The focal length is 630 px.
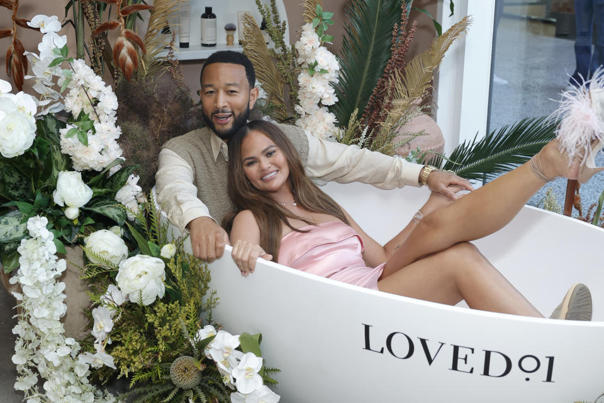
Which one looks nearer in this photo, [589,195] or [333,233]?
[333,233]

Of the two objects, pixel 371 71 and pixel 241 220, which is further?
pixel 371 71

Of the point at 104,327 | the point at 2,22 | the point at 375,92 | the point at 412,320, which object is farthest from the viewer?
the point at 375,92

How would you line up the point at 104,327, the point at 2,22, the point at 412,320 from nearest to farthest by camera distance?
1. the point at 412,320
2. the point at 104,327
3. the point at 2,22

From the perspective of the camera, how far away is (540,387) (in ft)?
5.38

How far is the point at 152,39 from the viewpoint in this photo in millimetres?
2850

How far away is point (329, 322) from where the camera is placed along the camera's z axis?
70.3 inches

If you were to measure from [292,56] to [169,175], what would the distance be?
120 cm

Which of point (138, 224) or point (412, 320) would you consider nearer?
point (412, 320)

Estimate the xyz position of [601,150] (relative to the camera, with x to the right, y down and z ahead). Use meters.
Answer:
(0.84, -0.14, 1.75)

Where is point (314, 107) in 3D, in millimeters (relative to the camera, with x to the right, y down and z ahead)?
(63, -455, 3053)

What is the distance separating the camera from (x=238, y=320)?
2031mm

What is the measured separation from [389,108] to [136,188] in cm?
140

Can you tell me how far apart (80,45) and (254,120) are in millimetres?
827

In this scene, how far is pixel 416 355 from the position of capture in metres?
1.69

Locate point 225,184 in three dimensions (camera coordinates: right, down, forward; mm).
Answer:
(-294, -67, 2408)

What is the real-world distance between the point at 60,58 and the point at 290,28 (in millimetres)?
1808

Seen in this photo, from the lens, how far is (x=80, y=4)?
2539 millimetres

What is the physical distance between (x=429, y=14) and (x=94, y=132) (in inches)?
75.1

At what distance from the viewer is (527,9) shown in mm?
3314

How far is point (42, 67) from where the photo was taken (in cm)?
215

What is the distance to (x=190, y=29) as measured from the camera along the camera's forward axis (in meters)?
3.64

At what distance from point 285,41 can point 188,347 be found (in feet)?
6.84
